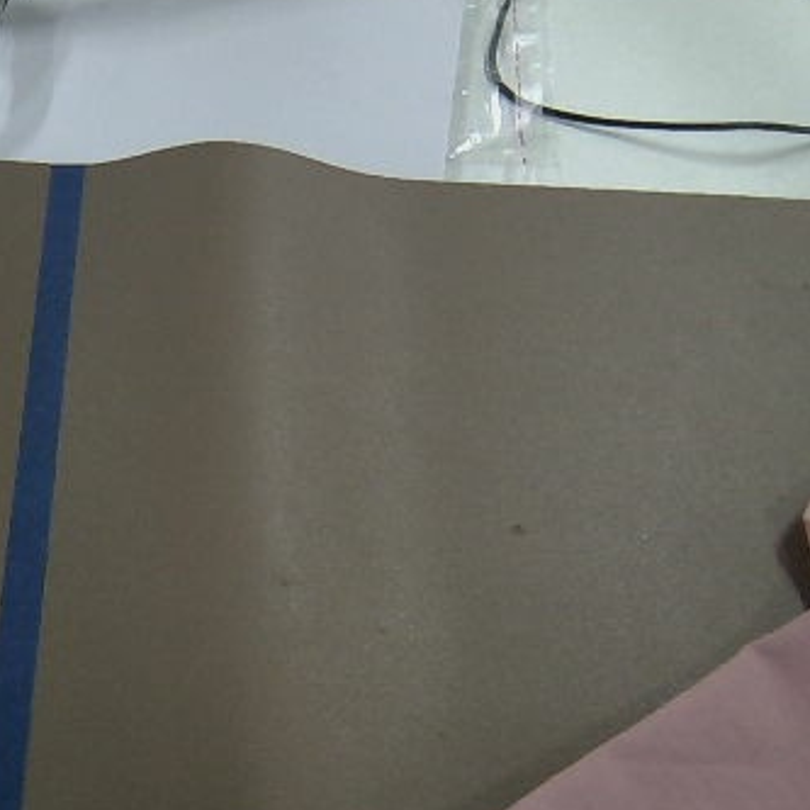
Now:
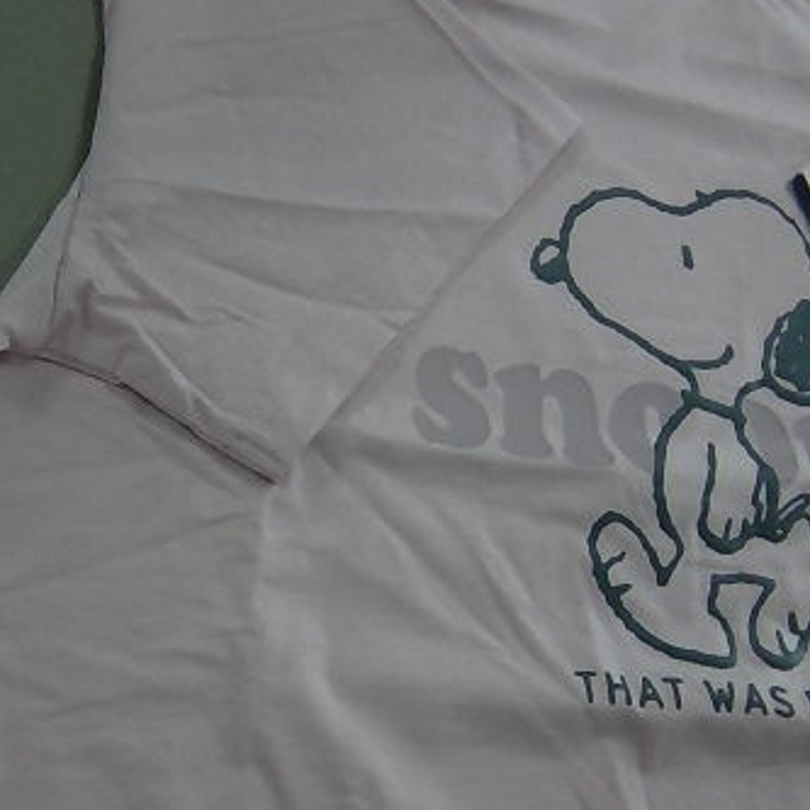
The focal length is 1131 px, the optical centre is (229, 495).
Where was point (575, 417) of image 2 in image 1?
out of view
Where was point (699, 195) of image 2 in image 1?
out of view
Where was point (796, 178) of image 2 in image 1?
out of view
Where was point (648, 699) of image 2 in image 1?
out of view
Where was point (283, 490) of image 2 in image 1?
out of view
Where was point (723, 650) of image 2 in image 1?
out of view
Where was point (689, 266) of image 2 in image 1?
out of view
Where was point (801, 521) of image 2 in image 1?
out of view
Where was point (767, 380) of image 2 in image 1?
out of view
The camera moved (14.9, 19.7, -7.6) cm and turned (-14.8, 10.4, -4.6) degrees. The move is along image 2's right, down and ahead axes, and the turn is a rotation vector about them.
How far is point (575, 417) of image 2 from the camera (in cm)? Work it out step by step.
Match in image 1: out of view, so can't triangulate
Estimated depth ≈ 36.2 cm
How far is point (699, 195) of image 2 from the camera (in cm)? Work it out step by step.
Match in image 1: out of view, so can't triangulate
Estimated depth ≈ 39.8 cm
